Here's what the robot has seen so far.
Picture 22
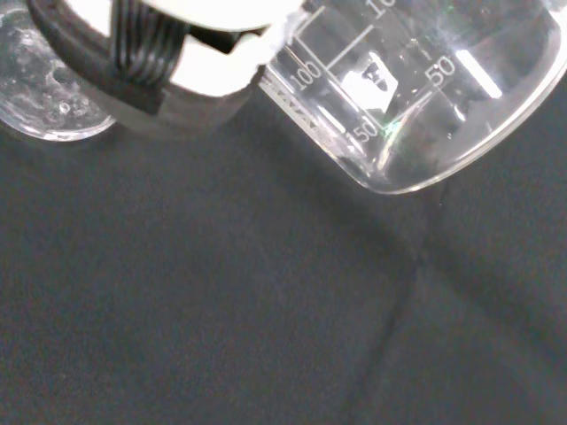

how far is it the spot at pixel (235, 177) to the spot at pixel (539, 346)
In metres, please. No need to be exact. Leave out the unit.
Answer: 0.25
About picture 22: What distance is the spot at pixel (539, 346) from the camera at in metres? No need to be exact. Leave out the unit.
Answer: 0.37
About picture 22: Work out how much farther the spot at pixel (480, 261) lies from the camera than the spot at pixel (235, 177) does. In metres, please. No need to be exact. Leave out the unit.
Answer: 0.08
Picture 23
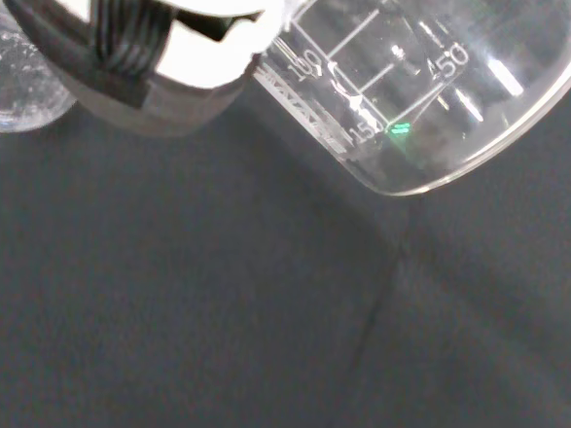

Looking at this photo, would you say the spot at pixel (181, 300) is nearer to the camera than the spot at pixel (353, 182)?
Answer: yes
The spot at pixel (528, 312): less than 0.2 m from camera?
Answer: no
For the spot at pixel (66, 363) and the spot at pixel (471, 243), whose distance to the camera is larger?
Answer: spot at pixel (471, 243)
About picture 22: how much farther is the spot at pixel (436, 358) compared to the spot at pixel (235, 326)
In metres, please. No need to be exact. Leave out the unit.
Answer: 0.06
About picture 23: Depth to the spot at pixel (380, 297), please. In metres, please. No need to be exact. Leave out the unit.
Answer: 0.32
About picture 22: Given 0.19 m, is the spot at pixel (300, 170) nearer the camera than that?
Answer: no
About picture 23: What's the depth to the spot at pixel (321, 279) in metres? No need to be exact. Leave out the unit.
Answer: 0.30
